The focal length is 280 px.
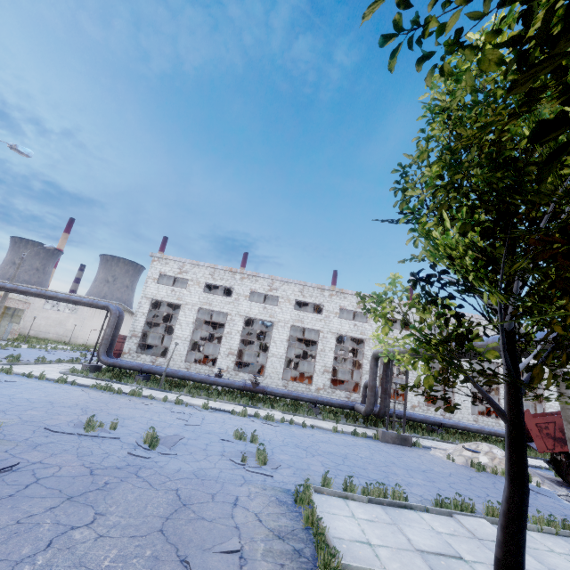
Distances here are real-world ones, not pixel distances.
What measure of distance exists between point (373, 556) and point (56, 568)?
17.1 ft

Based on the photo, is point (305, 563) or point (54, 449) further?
point (54, 449)

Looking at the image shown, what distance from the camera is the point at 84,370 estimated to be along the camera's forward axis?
826 inches

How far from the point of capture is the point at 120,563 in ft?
13.7

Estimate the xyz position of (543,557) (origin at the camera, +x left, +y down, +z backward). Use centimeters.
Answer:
(-595, 628, -656)

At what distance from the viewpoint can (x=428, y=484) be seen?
10281 millimetres

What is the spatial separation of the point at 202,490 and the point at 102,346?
18949mm

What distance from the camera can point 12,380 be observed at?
14.2 meters

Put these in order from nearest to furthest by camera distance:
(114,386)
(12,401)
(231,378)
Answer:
(12,401) → (114,386) → (231,378)

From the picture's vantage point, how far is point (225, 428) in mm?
12695

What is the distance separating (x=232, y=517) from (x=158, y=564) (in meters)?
1.89

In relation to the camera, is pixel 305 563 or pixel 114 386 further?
pixel 114 386

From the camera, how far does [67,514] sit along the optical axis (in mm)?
5027

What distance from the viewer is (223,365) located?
26.1m

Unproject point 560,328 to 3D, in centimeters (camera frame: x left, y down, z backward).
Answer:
(-304, 48, -314)

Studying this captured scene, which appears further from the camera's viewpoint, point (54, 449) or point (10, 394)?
point (10, 394)

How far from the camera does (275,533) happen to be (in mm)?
5613

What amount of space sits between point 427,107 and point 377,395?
67.9 feet

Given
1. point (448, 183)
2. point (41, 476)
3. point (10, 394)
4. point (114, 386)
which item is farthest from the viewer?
point (114, 386)

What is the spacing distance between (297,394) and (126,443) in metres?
14.6

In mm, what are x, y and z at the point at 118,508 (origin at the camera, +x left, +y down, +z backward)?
(3193, 4283, -5449)

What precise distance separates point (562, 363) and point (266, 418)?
49.3 ft

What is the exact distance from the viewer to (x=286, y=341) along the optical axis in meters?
27.0
